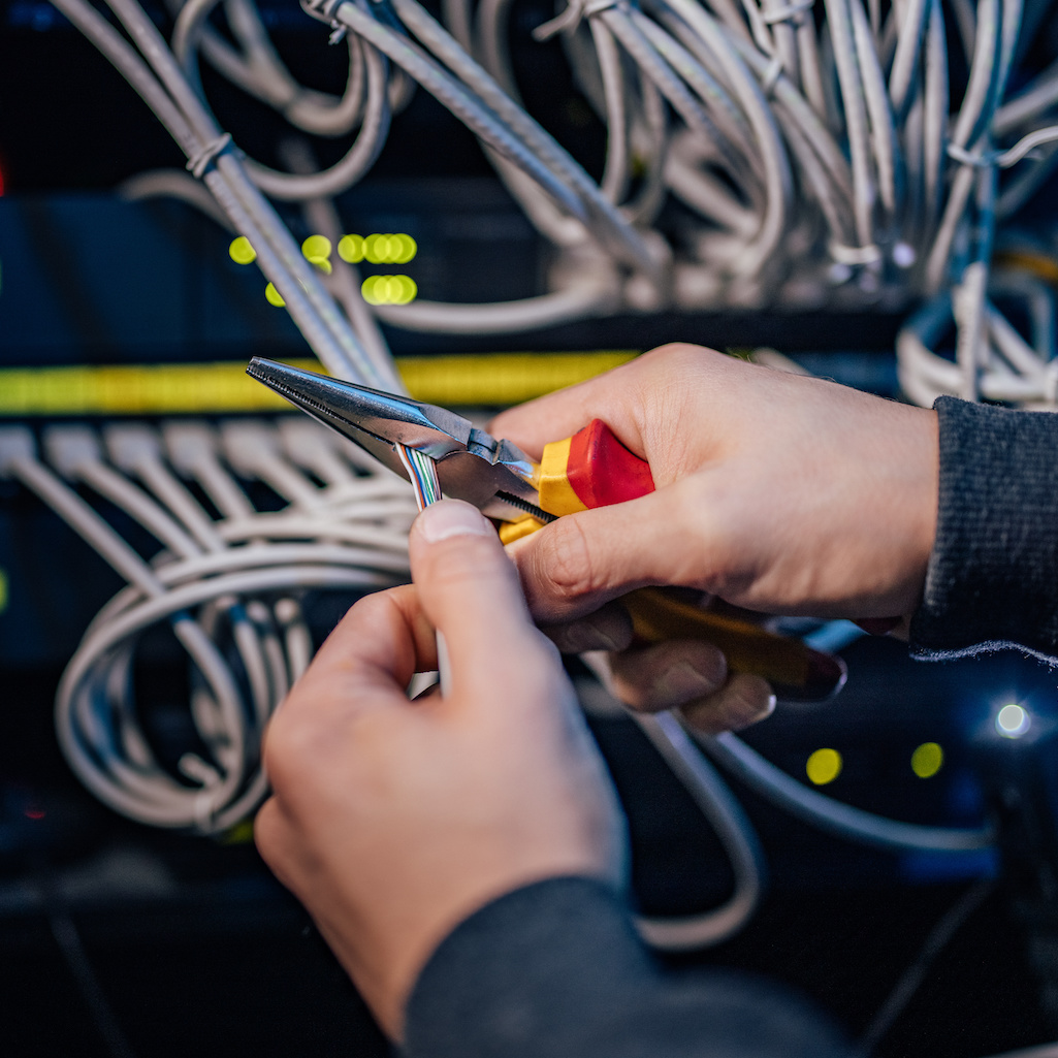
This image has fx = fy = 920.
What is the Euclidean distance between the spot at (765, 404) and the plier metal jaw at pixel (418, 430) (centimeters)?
9.3
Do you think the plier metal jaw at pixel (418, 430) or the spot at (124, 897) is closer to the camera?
plier metal jaw at pixel (418, 430)
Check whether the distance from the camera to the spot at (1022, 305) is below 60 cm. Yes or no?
yes
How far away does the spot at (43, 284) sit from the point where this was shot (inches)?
12.1
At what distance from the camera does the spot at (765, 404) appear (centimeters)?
24.5
